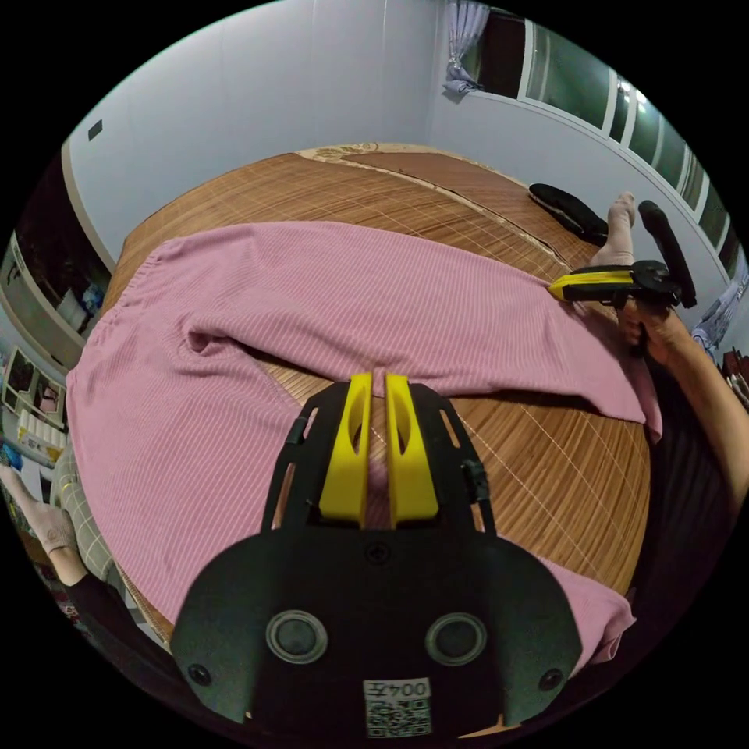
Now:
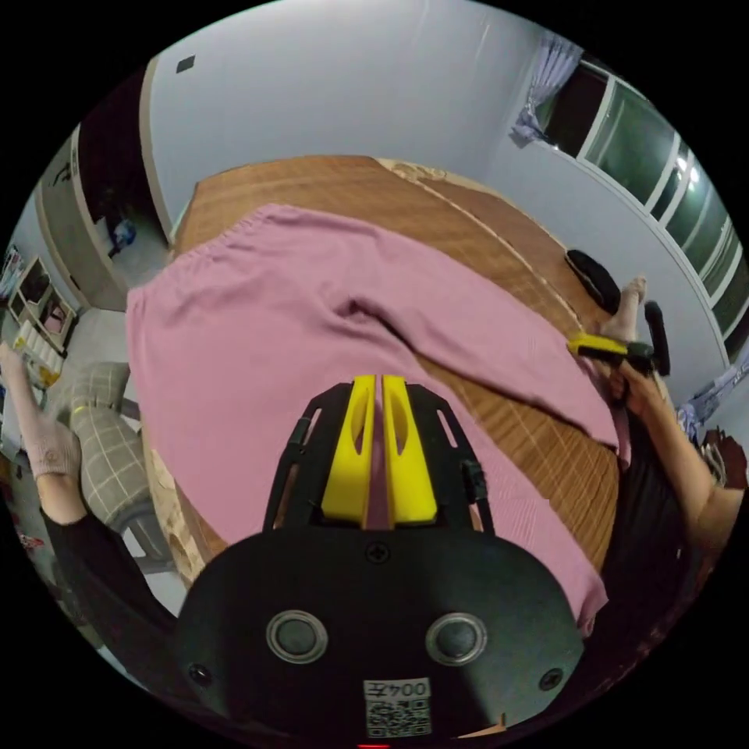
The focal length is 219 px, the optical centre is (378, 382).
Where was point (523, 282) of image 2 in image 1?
[470, 227]
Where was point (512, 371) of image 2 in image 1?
[453, 356]
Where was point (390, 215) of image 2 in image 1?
[292, 204]
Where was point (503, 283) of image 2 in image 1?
[439, 234]
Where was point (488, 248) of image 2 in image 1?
[418, 201]
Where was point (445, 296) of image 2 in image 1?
[340, 274]
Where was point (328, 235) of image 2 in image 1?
[210, 254]
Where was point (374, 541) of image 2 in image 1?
on the gripper
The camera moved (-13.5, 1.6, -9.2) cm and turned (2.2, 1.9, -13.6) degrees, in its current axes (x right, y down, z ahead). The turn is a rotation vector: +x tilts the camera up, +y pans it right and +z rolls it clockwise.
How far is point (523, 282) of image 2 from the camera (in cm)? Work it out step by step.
Same point in image 1: (470, 227)
Lens distortion: too large to triangulate
Depth ≈ 45.3 cm
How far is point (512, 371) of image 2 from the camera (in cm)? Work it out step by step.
Same point in image 1: (453, 356)
Lens distortion: too large to triangulate
Depth ≈ 29.6 cm
